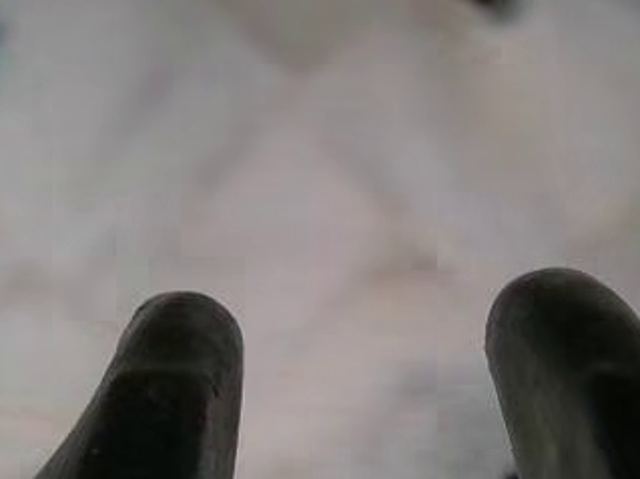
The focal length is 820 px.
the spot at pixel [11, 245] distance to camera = 78.7 cm
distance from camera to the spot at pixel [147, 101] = 79.2 cm
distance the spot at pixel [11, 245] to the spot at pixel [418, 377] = 41.4 cm
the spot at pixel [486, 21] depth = 77.4 cm
